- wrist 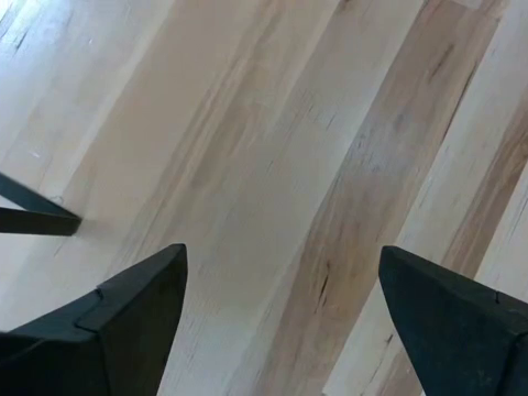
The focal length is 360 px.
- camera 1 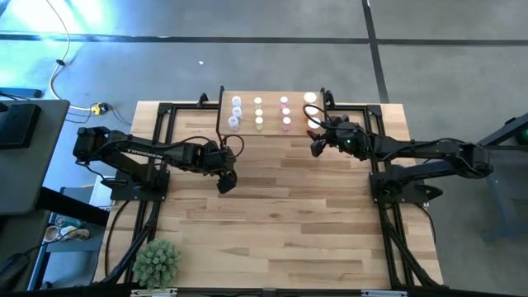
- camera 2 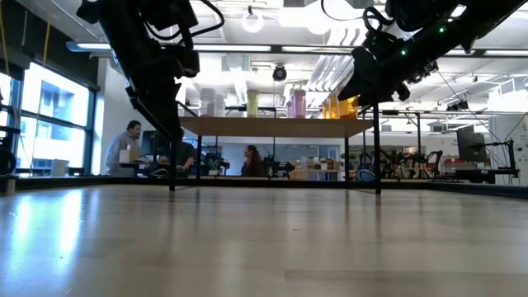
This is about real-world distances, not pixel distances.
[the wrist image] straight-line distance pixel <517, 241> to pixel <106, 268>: 8.8 inches.
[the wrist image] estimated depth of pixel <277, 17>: 8.4 inches.
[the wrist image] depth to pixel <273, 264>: 7.6 inches.
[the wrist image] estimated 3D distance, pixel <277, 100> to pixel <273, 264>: 3.7 inches.
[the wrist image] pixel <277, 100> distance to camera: 8.1 inches.
